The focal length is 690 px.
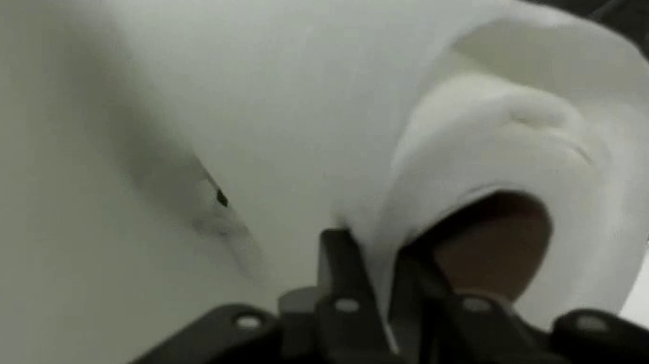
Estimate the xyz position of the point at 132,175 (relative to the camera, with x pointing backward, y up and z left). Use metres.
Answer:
(-0.400, 0.004, 0.114)

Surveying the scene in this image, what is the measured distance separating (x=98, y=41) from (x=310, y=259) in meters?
0.26

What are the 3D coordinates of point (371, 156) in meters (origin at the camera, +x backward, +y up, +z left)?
(-0.156, 0.006, -0.010)

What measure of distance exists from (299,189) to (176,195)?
0.792 feet

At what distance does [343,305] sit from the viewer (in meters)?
0.13

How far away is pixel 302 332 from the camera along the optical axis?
0.13 meters

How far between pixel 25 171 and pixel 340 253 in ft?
0.91

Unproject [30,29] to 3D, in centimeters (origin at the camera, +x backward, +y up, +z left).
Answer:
(-36.9, 8.4, 16.2)

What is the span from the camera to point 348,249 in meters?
0.16

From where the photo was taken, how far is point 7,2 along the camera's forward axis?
36.1cm

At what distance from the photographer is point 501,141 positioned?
0.514ft

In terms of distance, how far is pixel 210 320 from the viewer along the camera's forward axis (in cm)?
11.9

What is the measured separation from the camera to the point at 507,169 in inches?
6.34

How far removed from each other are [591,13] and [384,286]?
706 mm

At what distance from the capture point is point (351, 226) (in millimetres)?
164

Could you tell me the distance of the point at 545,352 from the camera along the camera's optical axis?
11.0 centimetres
